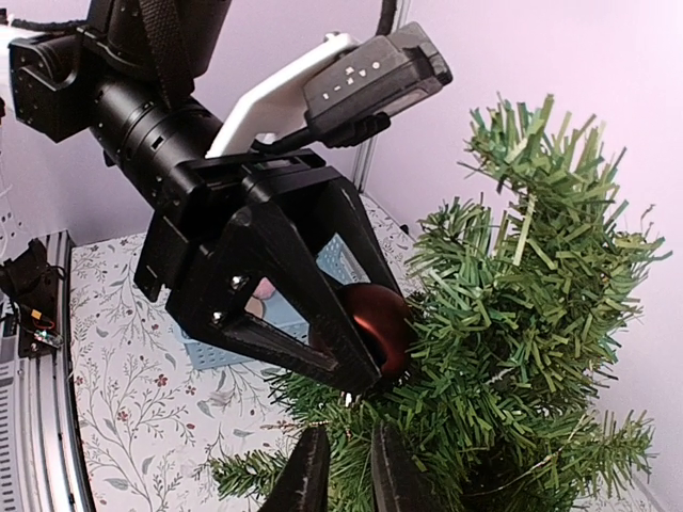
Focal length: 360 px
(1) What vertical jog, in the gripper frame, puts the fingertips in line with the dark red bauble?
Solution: The dark red bauble is 0.005 m up.
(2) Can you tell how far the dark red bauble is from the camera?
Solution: The dark red bauble sits about 0.142 m away.
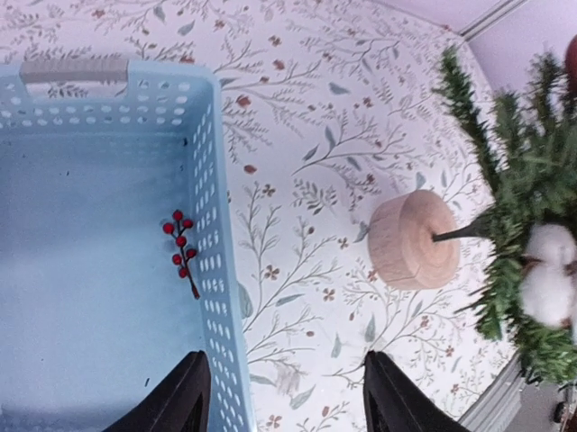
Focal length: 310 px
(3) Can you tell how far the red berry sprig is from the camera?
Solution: The red berry sprig sits about 0.237 m away.
